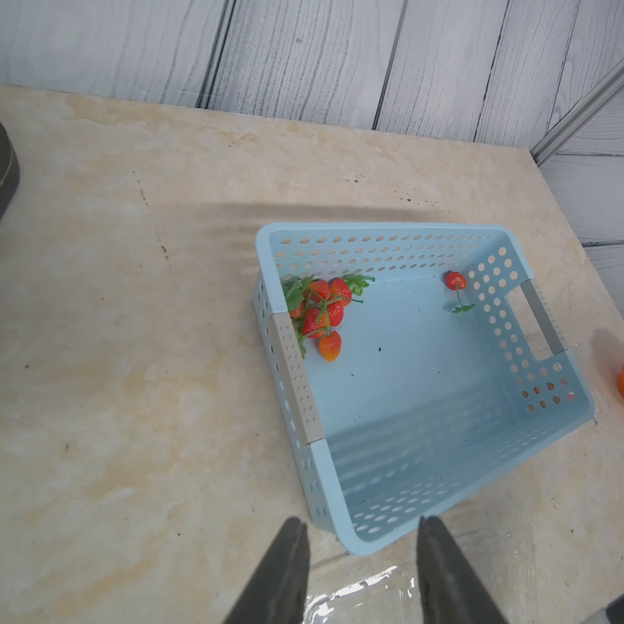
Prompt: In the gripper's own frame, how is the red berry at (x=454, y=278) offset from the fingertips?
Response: Go 12.3cm right, 5.3cm down and 32.8cm forward.

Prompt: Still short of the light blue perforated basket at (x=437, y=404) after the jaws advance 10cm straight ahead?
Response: yep

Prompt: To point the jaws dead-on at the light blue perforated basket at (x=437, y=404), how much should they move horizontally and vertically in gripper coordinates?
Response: The gripper should go 8.8cm right and 13.8cm down.

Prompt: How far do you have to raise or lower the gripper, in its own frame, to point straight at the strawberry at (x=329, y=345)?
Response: It's 6.3cm down in the gripper's frame.

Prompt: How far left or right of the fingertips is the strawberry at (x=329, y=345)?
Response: I'd say 1.7cm left.

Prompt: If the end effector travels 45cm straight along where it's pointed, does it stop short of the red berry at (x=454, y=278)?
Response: nope

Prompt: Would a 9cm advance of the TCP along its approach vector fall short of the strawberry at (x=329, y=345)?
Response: yep

